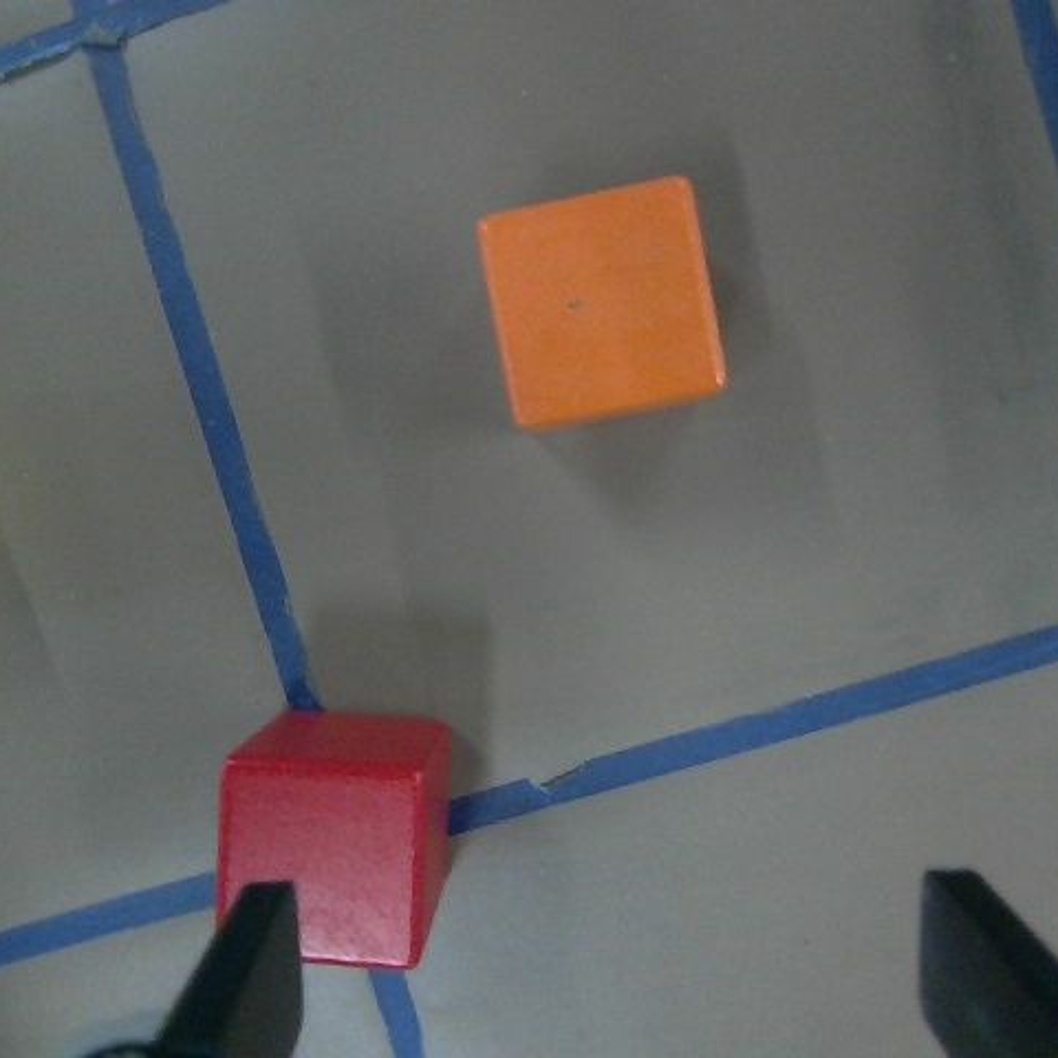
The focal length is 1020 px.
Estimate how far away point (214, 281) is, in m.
0.28
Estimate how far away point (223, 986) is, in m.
0.12
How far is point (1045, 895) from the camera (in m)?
0.28
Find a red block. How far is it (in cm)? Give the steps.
Position in the image: (333, 799)
Endpoints: (329, 962), (337, 716)
Apparent size = sqrt((337 - 329)^2 + (962 - 716)^2) = 246 px
Physical size: about 6.2 cm
Distance from the camera = focal length * physical size / apparent size = 1020 * 6.2 / 246 = 25.7 cm
